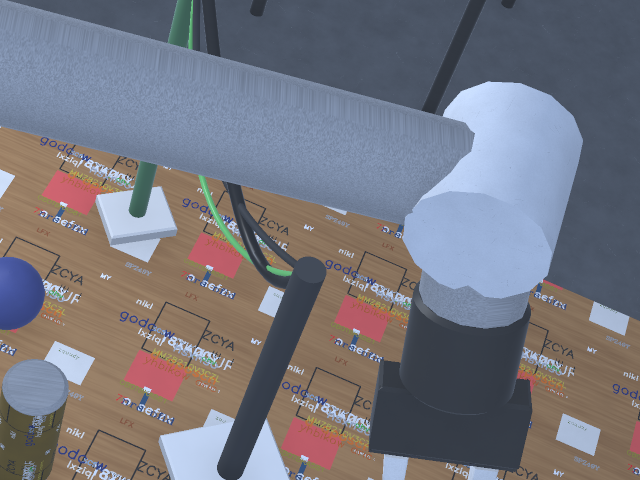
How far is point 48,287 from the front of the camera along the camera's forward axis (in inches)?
56.64

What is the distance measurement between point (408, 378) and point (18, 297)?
58.4cm

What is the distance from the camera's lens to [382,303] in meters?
1.524

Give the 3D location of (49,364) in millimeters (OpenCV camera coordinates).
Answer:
(-220, 101, 1232)

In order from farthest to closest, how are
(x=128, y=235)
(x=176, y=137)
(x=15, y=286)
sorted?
(x=128, y=235) > (x=15, y=286) > (x=176, y=137)

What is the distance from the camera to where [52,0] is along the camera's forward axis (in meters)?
2.771

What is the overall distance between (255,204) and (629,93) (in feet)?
5.283

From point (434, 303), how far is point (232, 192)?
425 millimetres

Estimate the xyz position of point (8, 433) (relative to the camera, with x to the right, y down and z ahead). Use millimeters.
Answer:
(-254, 158, 1238)

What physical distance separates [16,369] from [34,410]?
0.040m

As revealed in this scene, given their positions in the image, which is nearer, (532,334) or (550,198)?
(550,198)

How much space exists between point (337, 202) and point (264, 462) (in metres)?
0.621

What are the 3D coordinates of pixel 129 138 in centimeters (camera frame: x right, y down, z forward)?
(-9.4, -5.0, 74.9)

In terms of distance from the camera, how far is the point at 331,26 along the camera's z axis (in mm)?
2908

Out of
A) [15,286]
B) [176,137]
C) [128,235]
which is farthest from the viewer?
[128,235]

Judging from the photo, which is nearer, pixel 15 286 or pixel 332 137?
pixel 332 137

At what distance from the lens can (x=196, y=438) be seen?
1362 millimetres

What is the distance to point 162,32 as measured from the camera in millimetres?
2790

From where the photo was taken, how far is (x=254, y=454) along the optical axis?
4.482 ft

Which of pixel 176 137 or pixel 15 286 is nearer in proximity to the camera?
pixel 176 137

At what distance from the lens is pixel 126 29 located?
9.095 feet

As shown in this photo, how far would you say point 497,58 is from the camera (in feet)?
9.736

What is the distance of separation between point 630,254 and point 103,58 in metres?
2.113
